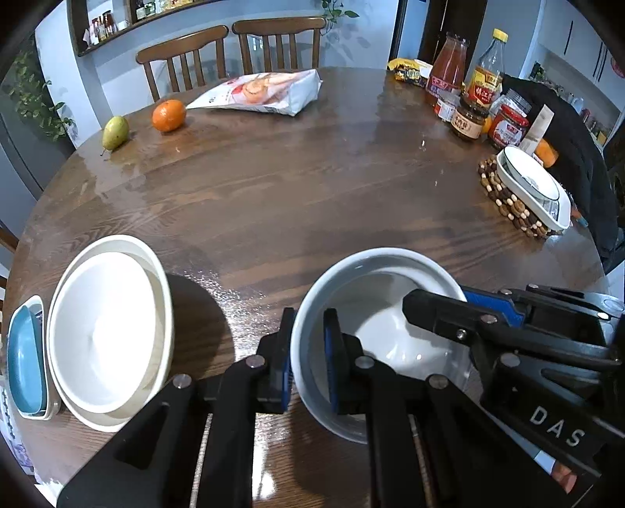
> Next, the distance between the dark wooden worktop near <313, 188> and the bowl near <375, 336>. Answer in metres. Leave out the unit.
0.163
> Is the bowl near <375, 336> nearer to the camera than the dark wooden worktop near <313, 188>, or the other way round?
bowl
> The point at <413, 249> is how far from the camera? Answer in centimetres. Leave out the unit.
20.8
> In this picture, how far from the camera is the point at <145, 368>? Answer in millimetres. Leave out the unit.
97
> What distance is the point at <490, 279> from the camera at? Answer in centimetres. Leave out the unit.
19.5
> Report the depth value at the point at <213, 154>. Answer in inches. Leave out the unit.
10.6
